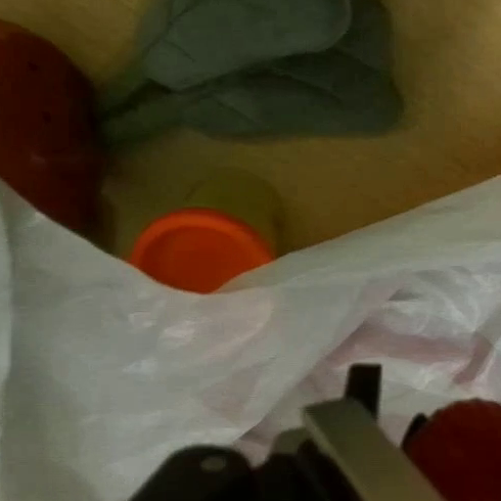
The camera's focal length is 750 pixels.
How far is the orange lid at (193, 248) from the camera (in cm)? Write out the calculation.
True size ≈ 3.8 cm
Edge pixels: (143, 232), (254, 268)
Size in pixels = √((254 - 143)² + (268 - 232)²) = 117 px
Depth = focal length · true size / size in pixels = 750 · 3.8 / 117 = 24.4 cm
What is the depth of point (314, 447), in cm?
12.3
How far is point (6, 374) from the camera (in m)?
0.20
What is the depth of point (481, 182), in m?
0.28
